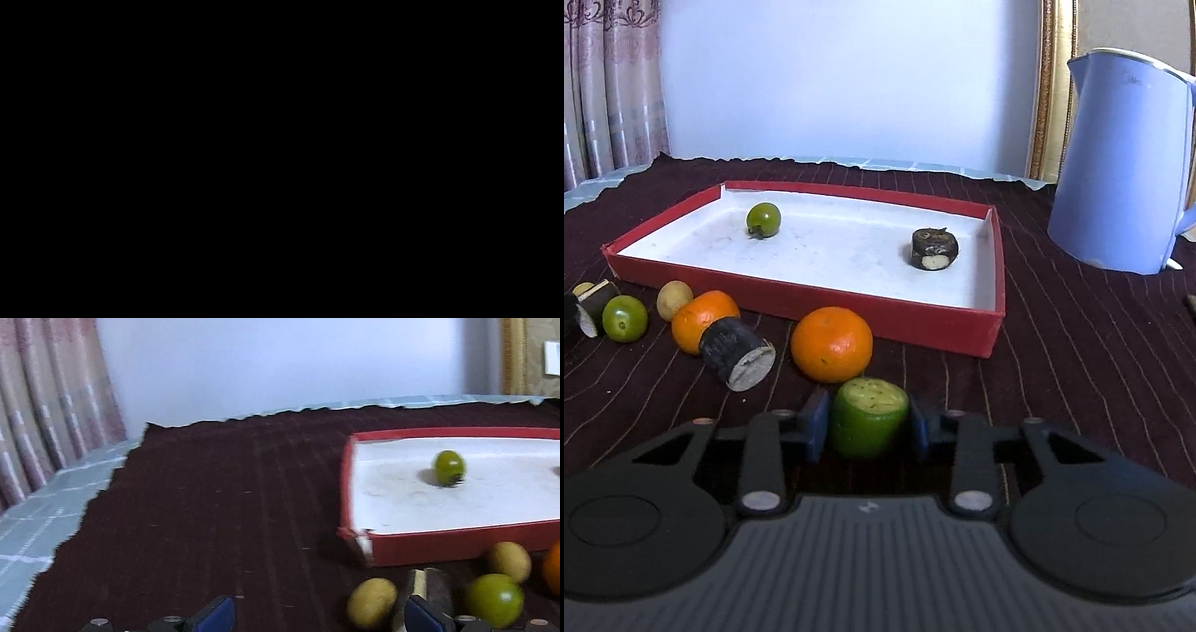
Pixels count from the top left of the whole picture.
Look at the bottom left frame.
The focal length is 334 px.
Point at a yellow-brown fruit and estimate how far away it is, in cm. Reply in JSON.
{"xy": [371, 604], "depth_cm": 17.7}
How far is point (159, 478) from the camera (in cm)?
42.7
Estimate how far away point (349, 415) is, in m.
0.555
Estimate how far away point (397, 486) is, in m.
0.322
